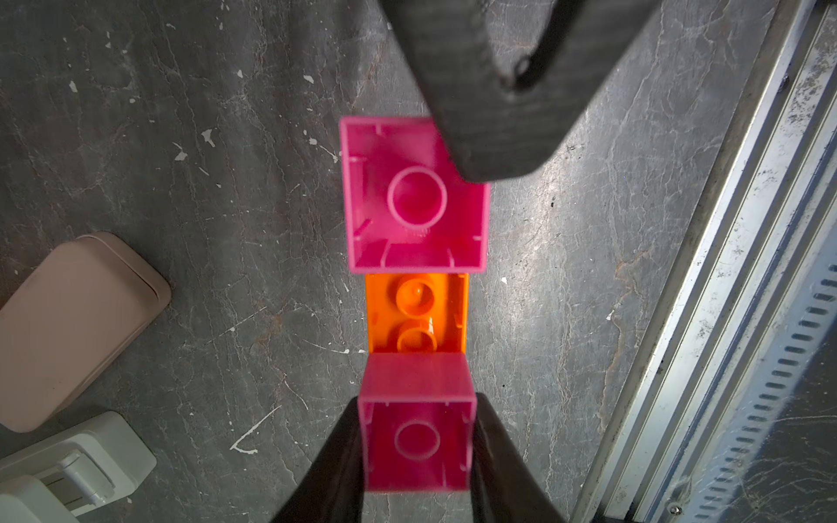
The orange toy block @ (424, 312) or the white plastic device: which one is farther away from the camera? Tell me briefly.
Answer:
The white plastic device.
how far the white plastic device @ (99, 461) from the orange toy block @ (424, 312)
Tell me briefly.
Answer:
~33.3 centimetres
